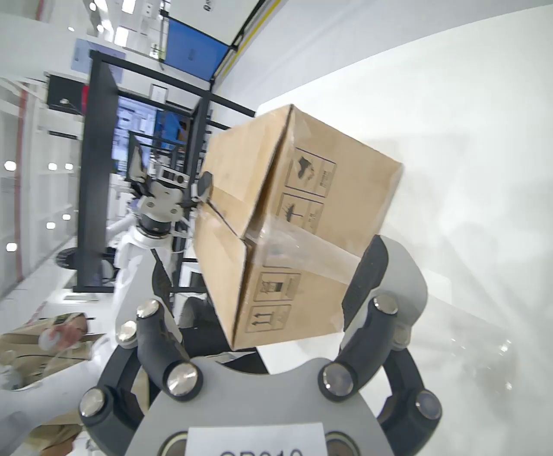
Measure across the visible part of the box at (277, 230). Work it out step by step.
True span ≈ 23.1 cm
Endpoints: (233, 347), (319, 121)
Apparent span = sqrt((319 - 233)^2 + (347 - 121)^2) = 242 px
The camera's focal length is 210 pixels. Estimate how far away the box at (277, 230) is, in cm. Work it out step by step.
Depth = focal length * true span / apparent span = 210 * 23.1 / 242 = 20.0 cm
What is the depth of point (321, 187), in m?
0.192
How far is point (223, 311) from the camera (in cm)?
23.2
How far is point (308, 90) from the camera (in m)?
0.400
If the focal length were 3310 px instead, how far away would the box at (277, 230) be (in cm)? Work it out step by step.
Depth = focal length * true span / apparent span = 3310 * 23.1 / 242 = 316.0 cm
